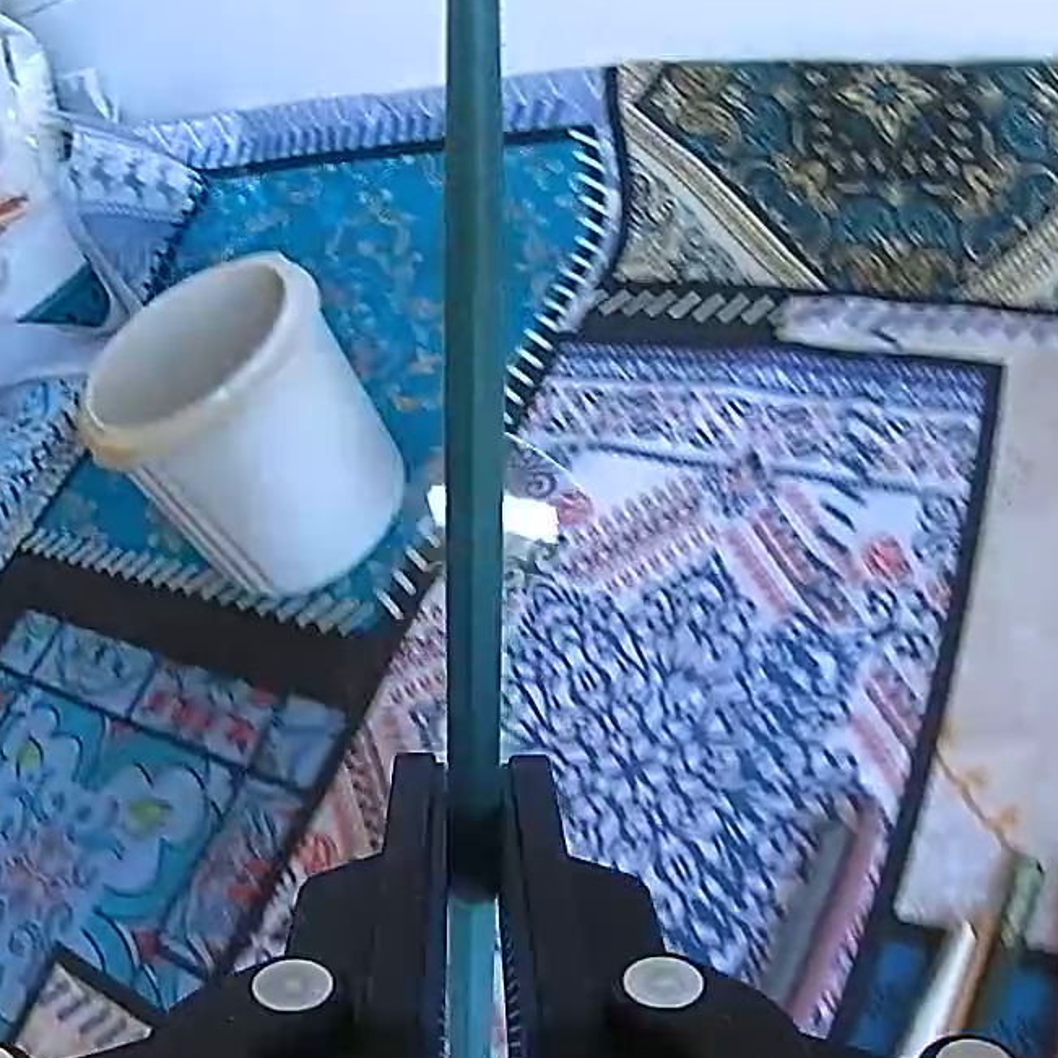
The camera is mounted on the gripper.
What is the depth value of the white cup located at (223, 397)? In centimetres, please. About 29.4 cm from the camera.
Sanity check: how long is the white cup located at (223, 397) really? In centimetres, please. I'd guess 12.2 cm.
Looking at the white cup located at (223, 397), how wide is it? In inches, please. Around 3.1 in, I'd say.
